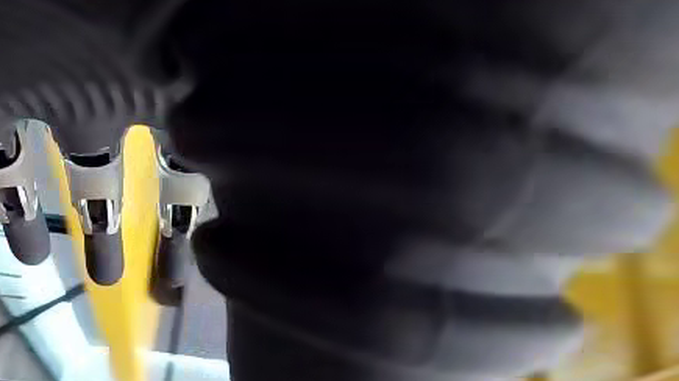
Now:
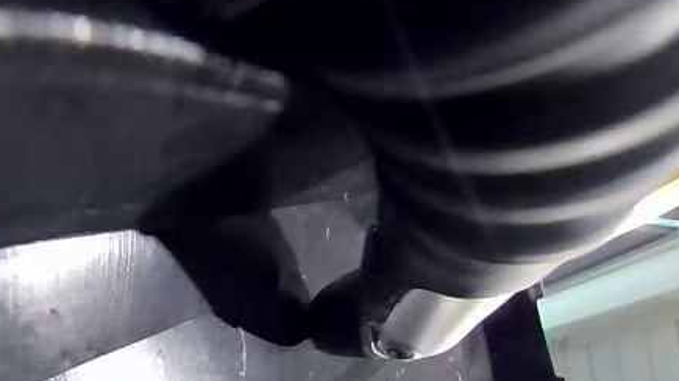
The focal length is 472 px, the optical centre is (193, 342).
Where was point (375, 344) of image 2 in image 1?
moved
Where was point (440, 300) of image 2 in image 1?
moved
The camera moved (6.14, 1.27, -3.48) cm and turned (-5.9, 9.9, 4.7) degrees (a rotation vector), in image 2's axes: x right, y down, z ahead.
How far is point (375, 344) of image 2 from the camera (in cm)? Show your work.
Same point in image 1: it moved, so can't triangulate
Depth by eye ~ 9.6 cm
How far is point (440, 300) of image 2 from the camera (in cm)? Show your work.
Same point in image 1: it moved, so can't triangulate
Depth by eye ~ 8.2 cm
